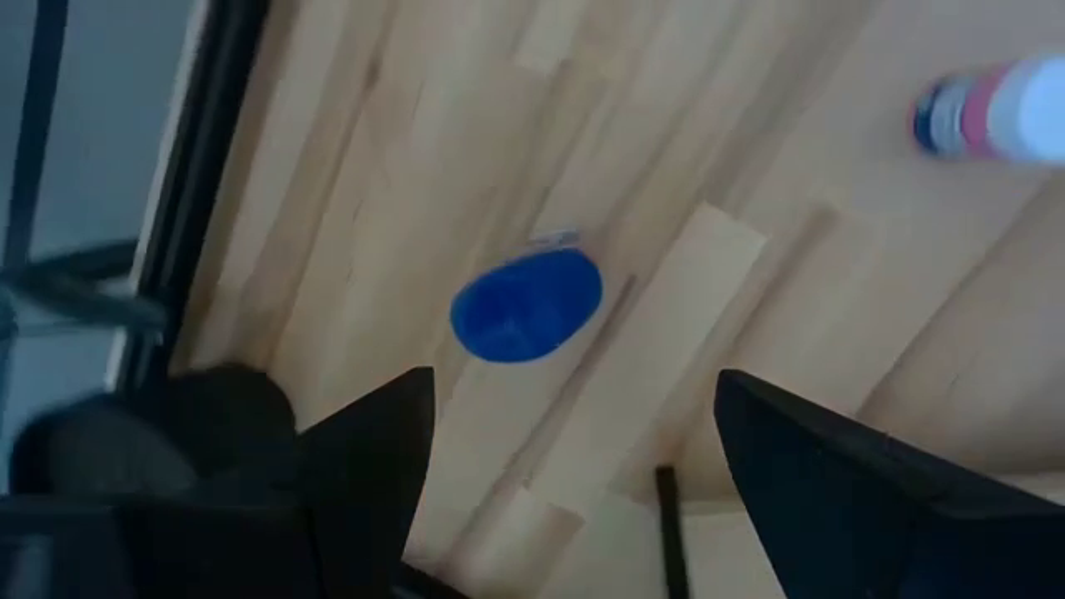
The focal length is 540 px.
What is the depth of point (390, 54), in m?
0.284
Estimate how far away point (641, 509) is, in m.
0.337
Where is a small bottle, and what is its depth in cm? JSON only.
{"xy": [989, 115], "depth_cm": 20.0}
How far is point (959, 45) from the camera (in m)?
0.243
